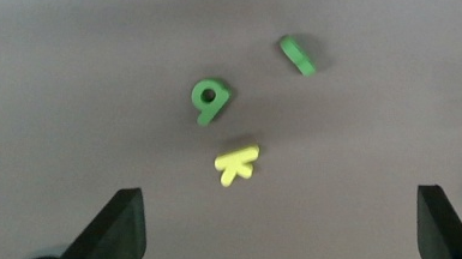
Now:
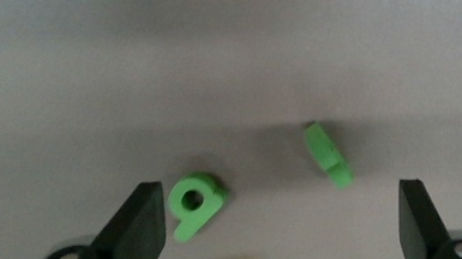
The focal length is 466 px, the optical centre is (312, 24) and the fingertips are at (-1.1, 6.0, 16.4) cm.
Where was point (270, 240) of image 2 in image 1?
[265, 123]
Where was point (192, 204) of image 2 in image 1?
[208, 99]
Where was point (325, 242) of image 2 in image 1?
[303, 121]
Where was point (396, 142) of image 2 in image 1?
[344, 45]
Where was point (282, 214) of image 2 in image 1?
[271, 102]
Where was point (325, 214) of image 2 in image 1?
[301, 100]
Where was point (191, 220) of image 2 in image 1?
[208, 109]
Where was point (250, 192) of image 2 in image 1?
[247, 89]
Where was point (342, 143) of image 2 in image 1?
[307, 48]
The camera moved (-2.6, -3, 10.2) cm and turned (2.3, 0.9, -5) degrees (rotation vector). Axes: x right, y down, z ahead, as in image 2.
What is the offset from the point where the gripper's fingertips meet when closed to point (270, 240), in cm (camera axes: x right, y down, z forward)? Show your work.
In image 1: (265, 123)
Lens distortion: small
Corrected for the turn = (265, 123) rotated by (-2.3, -0.9, 5) degrees = (248, 138)
Shift in y = 138 - 240 = -102 px
Pixels from centre = 138 - 24 = 114 px
Depth = (focal length * move down - pixels from centre * move ahead) / shift = (466 * (-3) - 114 * 10.2) / (-102) = (-1398 - 1162.8) / (-102) = -2560.8 / (-102) = 25.1 cm
Right of the camera = (x - centre x) * depth / focal length = (270 - 312) * 25.1 / 466 = -2.3 cm
Down from the camera = (y - centre y) * depth / focal length = (240 - 24) * 25.1 / 466 = 11.6 cm
From the fingertips = (right, down, depth) - fingertips = (-2.3, 11.6, 25.1) - (-1.1, 6.0, 16.4) = (-1.2, 5.6, 8.7) cm
Would closing now pinch that exact spot? no
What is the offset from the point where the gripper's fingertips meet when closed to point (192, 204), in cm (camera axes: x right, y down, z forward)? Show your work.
In image 1: (208, 99)
Lens distortion: small
Corrected for the turn = (208, 99) rotated by (-2.3, -0.9, 5) degrees = (193, 109)
Shift in y = 109 - 204 = -95 px
Pixels from centre = 109 - 24 = 85 px
Depth = (focal length * move down - pixels from centre * move ahead) / shift = (466 * (-3) - 85 * 10.2) / (-95) = (-1398 - 867) / (-95) = -2265 / (-95) = 23.8 cm
Right of the camera = (x - centre x) * depth / focal length = (192 - 312) * 23.8 / 466 = -6.1 cm
Down from the camera = (y - centre y) * depth / focal length = (204 - 24) * 23.8 / 466 = 9.2 cm
From the fingertips = (right, down, depth) - fingertips = (-6.1, 9.2, 23.8) - (-1.1, 6.0, 16.4) = (-5.0, 3.2, 7.4) cm
Would closing now pinch that exact spot? no
